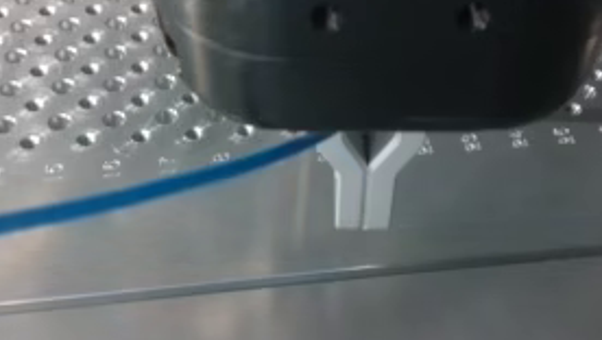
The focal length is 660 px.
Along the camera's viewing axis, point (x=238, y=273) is 219 millimeters out.
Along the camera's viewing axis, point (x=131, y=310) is 208 millimeters out.
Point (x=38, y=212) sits 230 millimeters from the camera.
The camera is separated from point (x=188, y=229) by 230 millimeters.
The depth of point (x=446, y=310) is 215 millimeters.
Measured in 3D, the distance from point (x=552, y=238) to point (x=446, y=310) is 53 millimeters.
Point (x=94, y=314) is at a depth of 206 millimeters.
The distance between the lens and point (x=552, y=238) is 237 millimeters.
